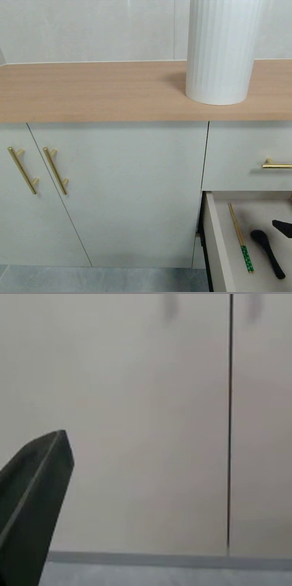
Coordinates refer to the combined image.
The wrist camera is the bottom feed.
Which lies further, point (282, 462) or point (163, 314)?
point (282, 462)

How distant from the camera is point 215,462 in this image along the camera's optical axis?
60.3cm

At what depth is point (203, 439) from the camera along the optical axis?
57.8 centimetres

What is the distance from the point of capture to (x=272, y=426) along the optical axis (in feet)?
1.797

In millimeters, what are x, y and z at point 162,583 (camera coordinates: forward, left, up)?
(860, -31, -271)

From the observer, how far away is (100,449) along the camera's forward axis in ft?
2.011

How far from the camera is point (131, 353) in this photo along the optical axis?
1.671 feet

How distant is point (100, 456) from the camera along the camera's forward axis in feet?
2.046

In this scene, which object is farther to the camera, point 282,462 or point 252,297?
point 282,462

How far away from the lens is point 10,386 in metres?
0.563

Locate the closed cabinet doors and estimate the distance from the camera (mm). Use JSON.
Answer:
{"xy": [113, 387], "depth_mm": 544}

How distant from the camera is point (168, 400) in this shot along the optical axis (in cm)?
54.5

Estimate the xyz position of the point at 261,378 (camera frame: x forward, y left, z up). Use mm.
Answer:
(504, -128, 68)

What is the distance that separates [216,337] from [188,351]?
3.5 centimetres

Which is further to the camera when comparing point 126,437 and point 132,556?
point 132,556

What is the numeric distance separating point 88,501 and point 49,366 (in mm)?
231

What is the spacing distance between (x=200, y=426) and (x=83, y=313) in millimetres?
188

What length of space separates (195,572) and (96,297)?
0.576 m
